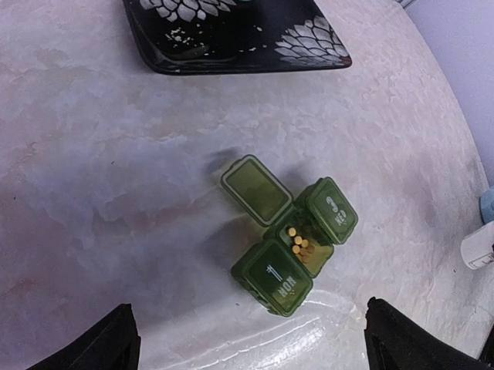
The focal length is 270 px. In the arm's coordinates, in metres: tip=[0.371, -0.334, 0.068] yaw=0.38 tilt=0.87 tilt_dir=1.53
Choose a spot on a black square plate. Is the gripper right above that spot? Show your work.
Black square plate: at (184, 36)
Where the gripper would land: (207, 304)
Offset right in the image ≈ -0.029 m
Offset up in the image ≈ 0.176 m
Image right, in the arm's axes = (cos(yaw), sin(yaw)) = (cos(0.38), sin(0.38)) = (0.929, 0.371)
Image up, in the arm's axes = (-sin(yaw), cos(yaw)) = (-0.371, 0.929)
Move = offset right × image right + offset up × image up = -0.029 × (0.929, 0.371) + 0.176 × (-0.371, 0.929) = (-0.092, 0.153) m
Target = tip + move = (0.371, -0.334) + (-0.092, 0.153) = (0.279, -0.181) m
Distance to move = √((-0.092)² + 0.153²) = 0.179 m
Lined up (within 0.02 m)? 0.179 ≥ 0.02, so no
